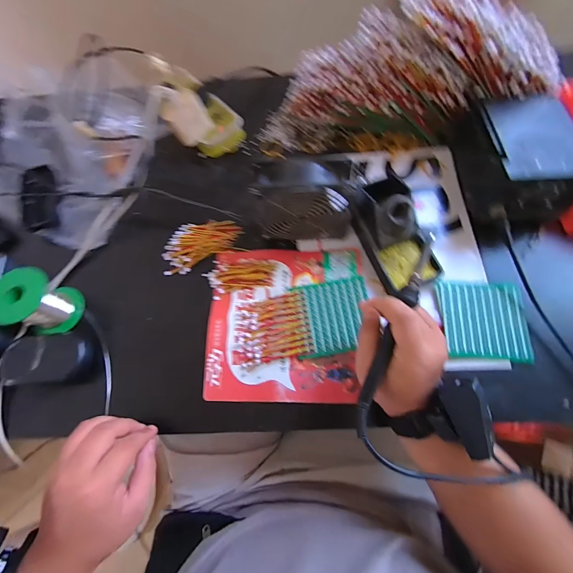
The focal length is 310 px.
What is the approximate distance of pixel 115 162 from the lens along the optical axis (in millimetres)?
487

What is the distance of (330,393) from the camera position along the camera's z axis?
37.5 centimetres

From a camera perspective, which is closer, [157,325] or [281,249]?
[281,249]

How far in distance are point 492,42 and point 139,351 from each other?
628mm

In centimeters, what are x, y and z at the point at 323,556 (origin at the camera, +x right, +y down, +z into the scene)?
(3.5, 26.4, 31.3)

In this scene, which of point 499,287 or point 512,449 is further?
point 512,449

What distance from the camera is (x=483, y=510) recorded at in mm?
303

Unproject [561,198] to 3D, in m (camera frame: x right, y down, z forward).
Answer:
(0.346, -0.111, 0.399)

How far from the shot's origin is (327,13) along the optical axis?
2.756 feet

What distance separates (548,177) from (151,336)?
0.574 m

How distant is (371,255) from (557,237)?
26.9 cm

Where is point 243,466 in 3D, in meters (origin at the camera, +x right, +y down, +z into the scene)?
(-0.062, 0.258, 0.454)

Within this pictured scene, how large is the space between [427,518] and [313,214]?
16.26 inches

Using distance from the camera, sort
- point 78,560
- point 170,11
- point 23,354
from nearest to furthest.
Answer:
point 78,560 → point 23,354 → point 170,11

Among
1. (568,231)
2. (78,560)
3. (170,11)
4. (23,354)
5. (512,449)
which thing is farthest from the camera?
(170,11)

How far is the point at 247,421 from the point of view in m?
0.514

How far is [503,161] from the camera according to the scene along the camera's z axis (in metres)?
0.376

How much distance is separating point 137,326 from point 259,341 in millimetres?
226

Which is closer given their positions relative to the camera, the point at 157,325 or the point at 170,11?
the point at 157,325

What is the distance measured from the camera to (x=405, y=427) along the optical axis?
1.059 feet

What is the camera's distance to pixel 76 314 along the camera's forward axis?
42.5 centimetres

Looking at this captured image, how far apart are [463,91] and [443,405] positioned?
0.409 metres

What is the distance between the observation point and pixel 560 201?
40.3cm
